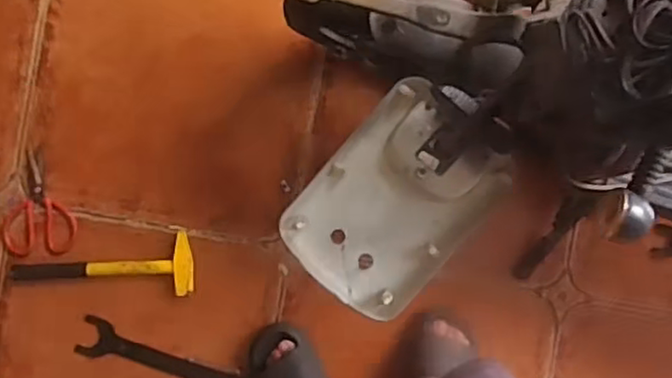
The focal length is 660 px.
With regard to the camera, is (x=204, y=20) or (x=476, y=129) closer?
(x=476, y=129)

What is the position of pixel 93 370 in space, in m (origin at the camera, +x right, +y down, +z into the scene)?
(-0.424, 0.317, 1.156)

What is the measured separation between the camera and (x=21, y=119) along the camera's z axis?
3.732 ft

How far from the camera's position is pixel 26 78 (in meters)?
1.14

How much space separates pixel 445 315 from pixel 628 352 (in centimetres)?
33.6

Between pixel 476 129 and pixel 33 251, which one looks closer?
pixel 476 129

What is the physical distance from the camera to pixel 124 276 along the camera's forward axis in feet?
3.78

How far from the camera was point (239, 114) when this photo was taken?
111.5cm

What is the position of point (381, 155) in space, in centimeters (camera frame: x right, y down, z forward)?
(5.4, -3.9, 77.3)

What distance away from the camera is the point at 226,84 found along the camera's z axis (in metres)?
1.19

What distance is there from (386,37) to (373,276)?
0.29 meters

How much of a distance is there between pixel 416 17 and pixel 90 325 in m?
0.80

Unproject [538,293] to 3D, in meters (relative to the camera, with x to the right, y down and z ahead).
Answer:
(0.358, 0.184, 1.156)

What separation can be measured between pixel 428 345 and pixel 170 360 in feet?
1.49

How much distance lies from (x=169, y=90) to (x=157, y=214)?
22.1 centimetres

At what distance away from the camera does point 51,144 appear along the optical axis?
1.15 meters

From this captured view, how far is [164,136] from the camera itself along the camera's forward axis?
3.888 ft

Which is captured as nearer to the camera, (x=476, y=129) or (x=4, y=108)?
(x=476, y=129)

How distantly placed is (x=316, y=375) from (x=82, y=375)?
1.340 feet

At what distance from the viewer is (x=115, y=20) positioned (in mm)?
1150

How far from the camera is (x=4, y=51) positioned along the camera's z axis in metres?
1.13
